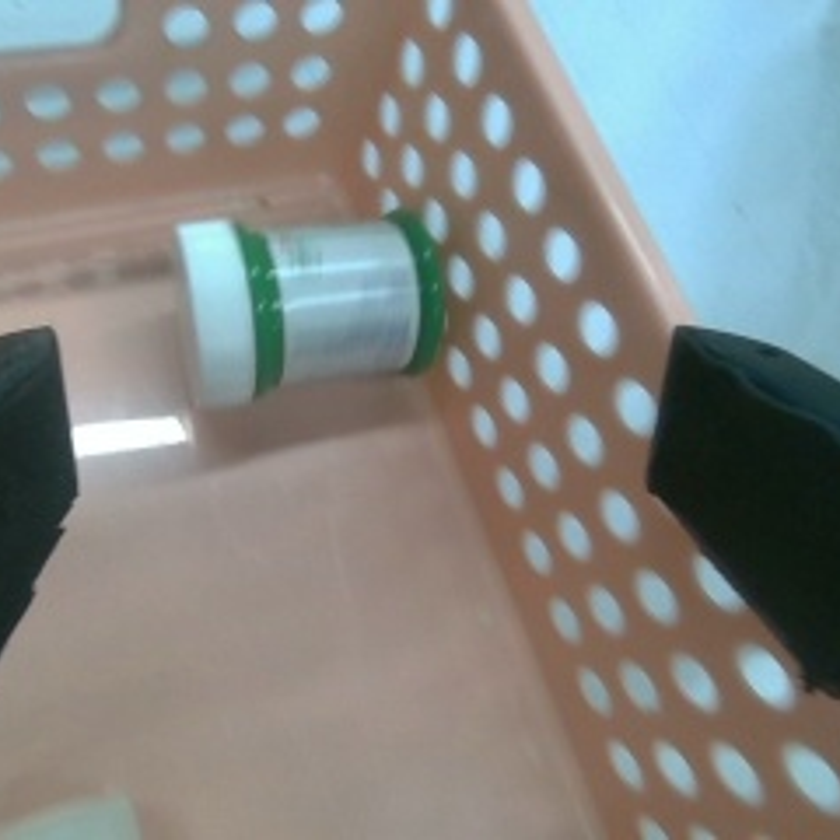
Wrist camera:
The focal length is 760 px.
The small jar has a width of 3.3 cm.
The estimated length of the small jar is 5.6 cm.
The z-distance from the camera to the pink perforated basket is 14.7 cm.
